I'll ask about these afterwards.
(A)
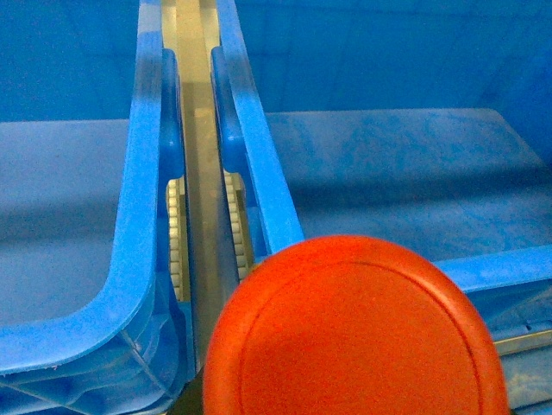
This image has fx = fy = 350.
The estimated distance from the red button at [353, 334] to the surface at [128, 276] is 8.2 cm.
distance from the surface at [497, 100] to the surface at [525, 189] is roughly 15.3 cm
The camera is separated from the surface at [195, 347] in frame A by 24.8 cm.
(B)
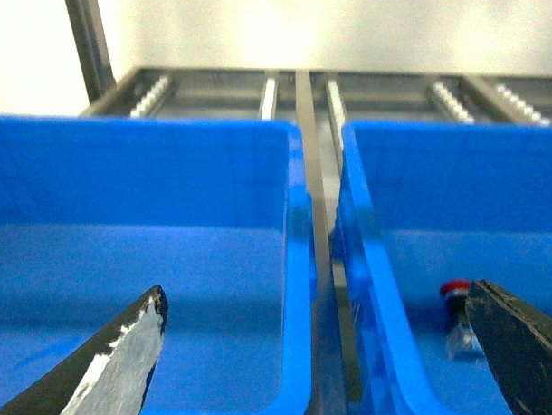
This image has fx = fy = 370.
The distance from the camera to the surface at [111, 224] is 48.9 cm.
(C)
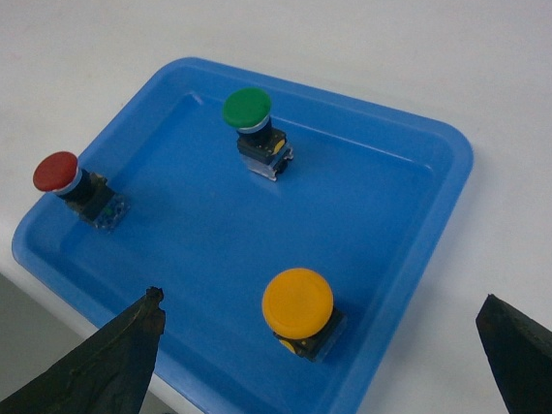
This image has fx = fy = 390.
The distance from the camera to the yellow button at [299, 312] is 20.4 cm.
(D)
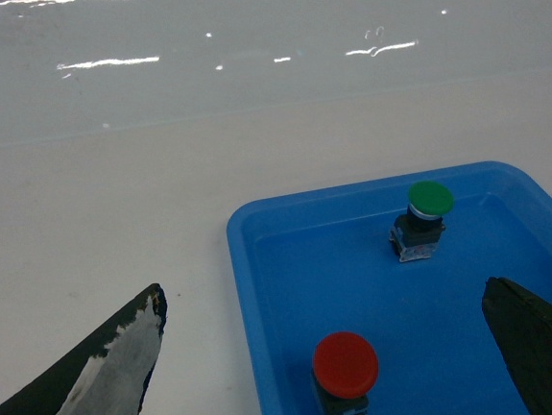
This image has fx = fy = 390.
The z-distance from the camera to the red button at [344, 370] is 21.7 cm.
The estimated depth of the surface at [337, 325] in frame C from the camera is 24.2 cm.
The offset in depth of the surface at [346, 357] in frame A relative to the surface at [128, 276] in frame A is -5.1 cm.
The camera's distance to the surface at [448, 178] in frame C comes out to 27.0 cm.
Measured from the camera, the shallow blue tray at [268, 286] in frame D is 34.1 cm away.
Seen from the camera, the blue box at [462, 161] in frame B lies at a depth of 41.8 cm.
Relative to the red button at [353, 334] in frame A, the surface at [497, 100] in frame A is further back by 43.1 cm.
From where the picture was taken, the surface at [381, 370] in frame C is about 24.6 cm away.
